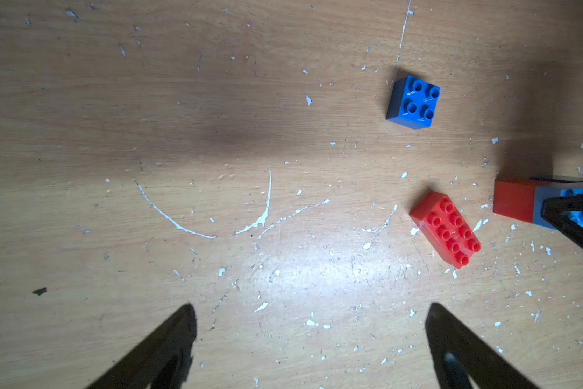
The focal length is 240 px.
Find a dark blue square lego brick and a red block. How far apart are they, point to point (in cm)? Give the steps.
Dark blue square lego brick: at (415, 95), depth ≈ 19.1 cm
Red block: at (436, 216), depth ≈ 20.9 cm
Offset in the image plane ≈ 9.8 cm
Depth offset = 20.9 − 19.1 = 1.8 cm
Total distance = √(offset in the image plane² + depth offset²) = √(9.8² + 1.8²) = 10.0 cm
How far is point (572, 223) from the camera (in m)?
0.183
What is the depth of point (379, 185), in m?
0.217
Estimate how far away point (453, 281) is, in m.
0.249
